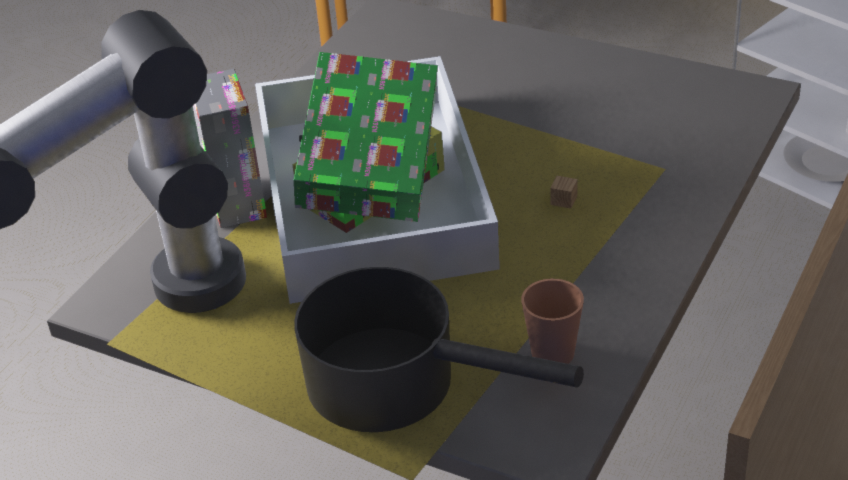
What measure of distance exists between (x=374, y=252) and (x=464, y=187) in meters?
0.227

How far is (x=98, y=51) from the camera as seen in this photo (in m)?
3.784

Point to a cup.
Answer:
[552,318]

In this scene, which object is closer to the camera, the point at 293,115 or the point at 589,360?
the point at 589,360

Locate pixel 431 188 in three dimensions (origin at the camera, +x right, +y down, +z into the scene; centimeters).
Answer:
(1.0, -6.8, 190.6)

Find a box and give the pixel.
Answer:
(231, 146)

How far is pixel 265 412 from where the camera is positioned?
161.4cm

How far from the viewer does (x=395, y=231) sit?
6.042 feet

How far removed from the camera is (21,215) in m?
1.548

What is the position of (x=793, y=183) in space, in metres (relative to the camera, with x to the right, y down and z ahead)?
(0.805, -0.123, 3.150)

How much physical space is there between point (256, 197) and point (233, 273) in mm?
147

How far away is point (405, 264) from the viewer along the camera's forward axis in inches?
68.73

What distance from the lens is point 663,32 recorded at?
368.1 cm

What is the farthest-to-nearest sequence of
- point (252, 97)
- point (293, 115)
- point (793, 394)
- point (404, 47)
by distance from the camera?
1. point (252, 97)
2. point (404, 47)
3. point (293, 115)
4. point (793, 394)

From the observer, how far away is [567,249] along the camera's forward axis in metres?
1.798

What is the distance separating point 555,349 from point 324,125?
1.367 ft

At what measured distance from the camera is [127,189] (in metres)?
3.308

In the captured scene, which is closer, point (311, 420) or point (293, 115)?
point (311, 420)

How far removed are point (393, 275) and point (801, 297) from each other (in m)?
0.459
